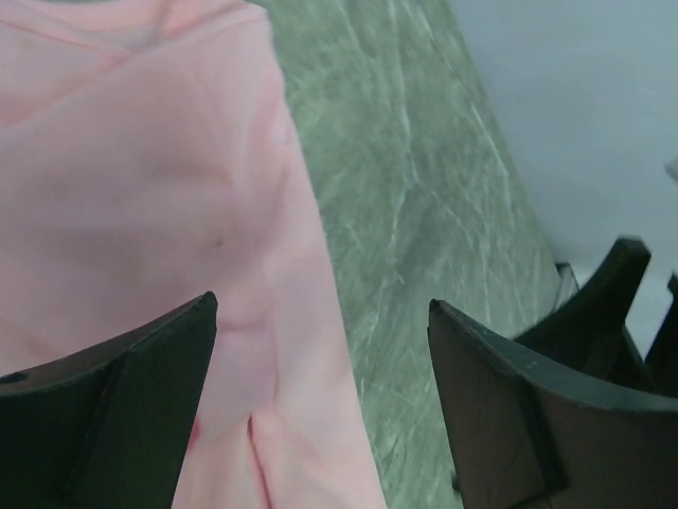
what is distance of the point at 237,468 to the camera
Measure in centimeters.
21.7 cm, roughly.
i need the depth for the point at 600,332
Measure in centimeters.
Its depth is about 21.8 cm.
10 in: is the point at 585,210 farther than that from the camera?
Yes.
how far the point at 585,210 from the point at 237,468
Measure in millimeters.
The distance is about 515 mm.
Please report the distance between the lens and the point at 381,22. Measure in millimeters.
Looks like 327 mm.
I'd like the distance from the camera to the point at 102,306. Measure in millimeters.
Roughly 176 mm from the viewpoint.
